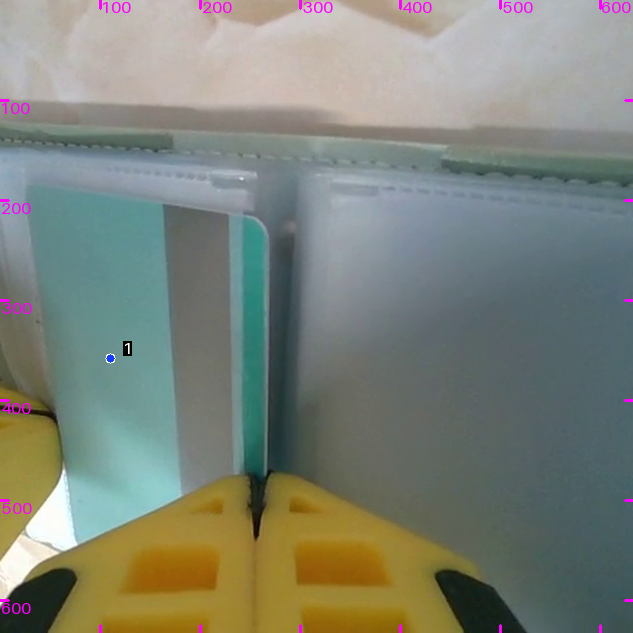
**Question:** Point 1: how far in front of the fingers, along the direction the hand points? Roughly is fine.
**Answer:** 23 millimetres

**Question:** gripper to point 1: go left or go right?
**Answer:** left

